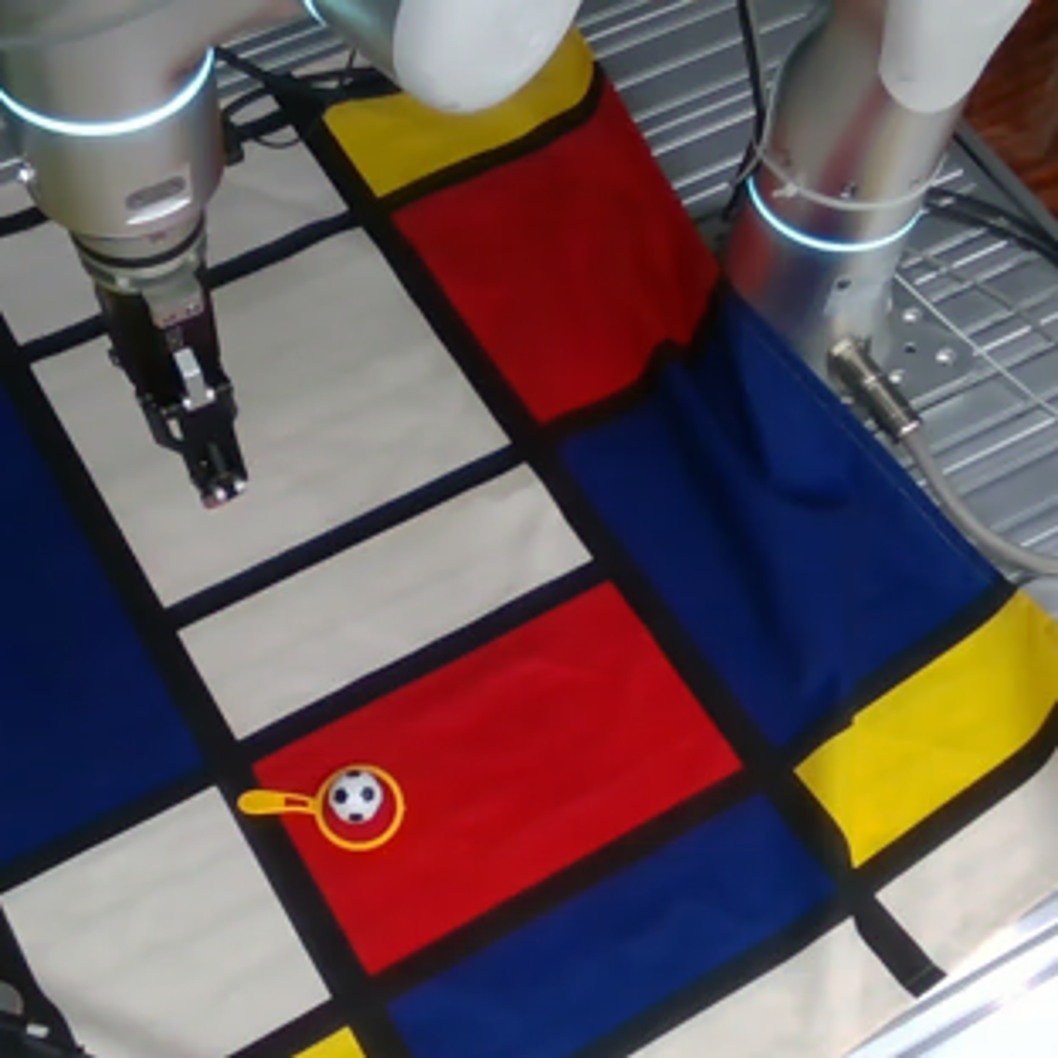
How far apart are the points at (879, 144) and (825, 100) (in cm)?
4.5
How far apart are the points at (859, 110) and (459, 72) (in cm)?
43.8
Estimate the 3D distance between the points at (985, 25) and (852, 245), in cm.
18.7
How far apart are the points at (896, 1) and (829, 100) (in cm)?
10.3
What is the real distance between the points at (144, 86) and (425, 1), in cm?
13.4
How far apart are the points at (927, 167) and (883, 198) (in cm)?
3.4
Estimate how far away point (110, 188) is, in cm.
71.2
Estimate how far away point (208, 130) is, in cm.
72.6
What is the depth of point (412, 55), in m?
0.627
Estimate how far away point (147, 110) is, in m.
0.679
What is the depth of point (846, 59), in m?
0.957
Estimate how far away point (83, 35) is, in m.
0.633
